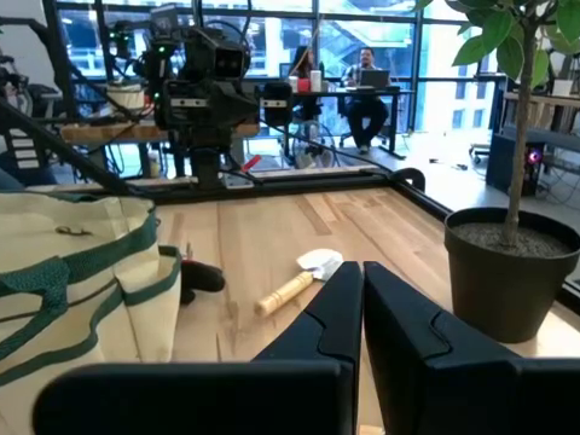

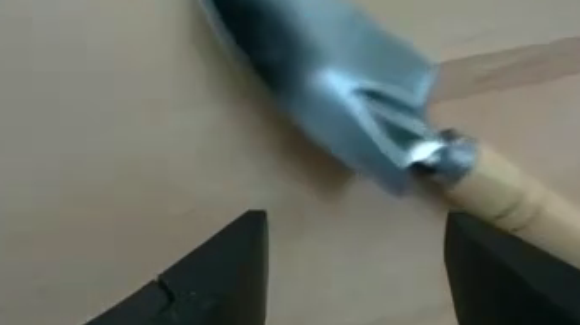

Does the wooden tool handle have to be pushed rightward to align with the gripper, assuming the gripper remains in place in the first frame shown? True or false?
True.
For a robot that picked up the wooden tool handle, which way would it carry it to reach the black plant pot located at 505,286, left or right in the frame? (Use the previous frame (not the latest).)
right
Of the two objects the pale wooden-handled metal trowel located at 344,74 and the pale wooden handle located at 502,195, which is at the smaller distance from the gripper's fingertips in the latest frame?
pale wooden-handled metal trowel
